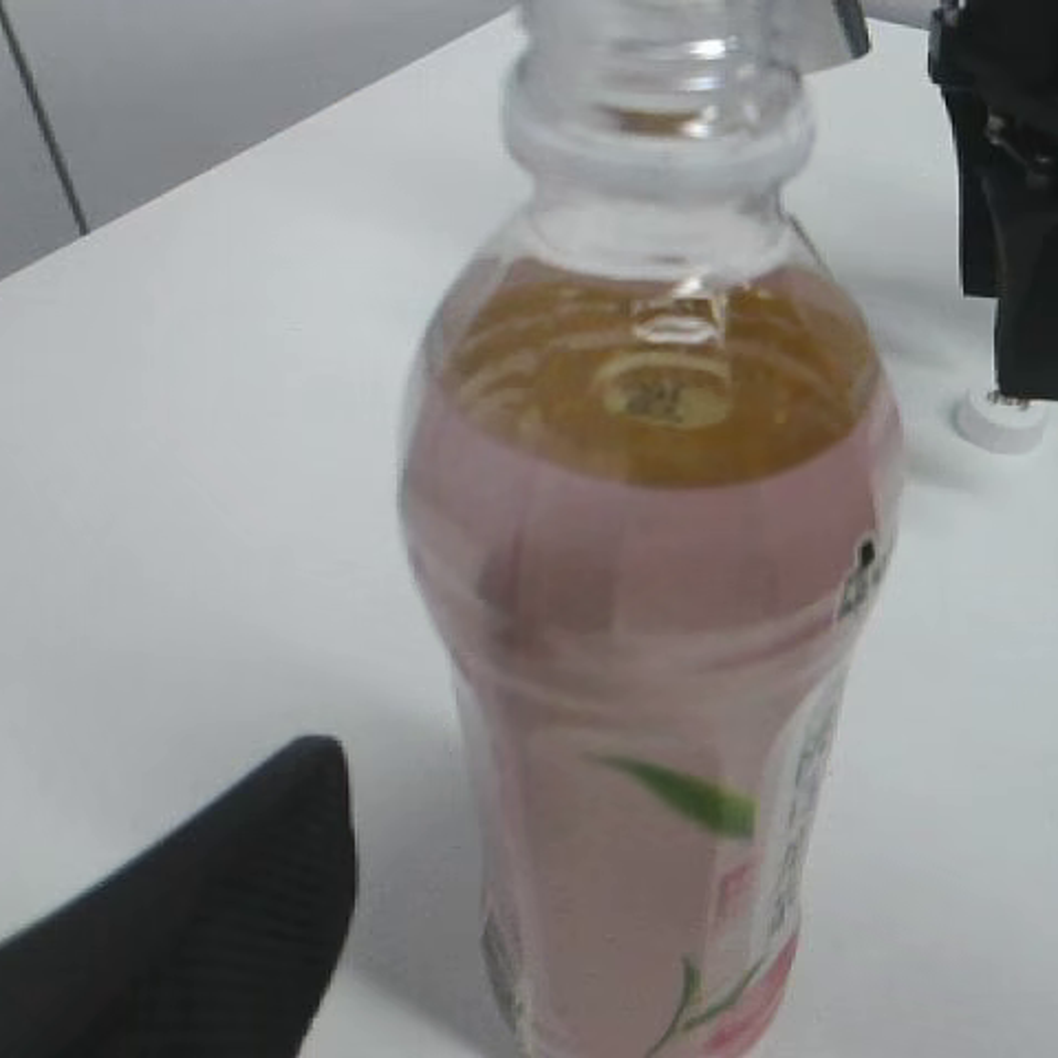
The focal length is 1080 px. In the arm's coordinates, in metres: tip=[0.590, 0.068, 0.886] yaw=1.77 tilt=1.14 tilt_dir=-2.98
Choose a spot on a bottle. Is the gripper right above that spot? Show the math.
Bottle: pixel (646, 640)
Where the gripper would land: below the picture
Error right in the picture ≈ -0.009 m
Error up in the picture ≈ 0.012 m
Picture right, in the arm's axes = (cos(yaw), sin(yaw)) = (cos(1.77), sin(1.77)) = (-0.198, 0.980)
Picture up, in the arm's axes = (-sin(yaw), cos(yaw)) = (-0.980, -0.198)
Move = error right · picture right + error up · picture up = -0.009 · (-0.198, 0.980) + 0.012 · (-0.980, -0.198) = (-0.010, -0.011) m
Goal = tip + move = (0.590, 0.068) + (-0.010, -0.011) = (0.580, 0.057) m
Length of the move = √((-0.010)² + (-0.011)²) = 0.015 m
Lined up (within 0.02 m)? 0.015 < 0.02, so yes
